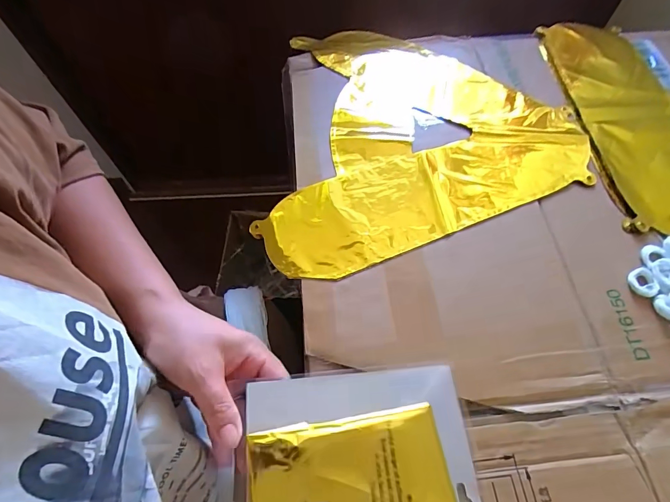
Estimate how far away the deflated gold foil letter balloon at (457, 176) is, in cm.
44.2
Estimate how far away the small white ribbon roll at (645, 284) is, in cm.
33.9
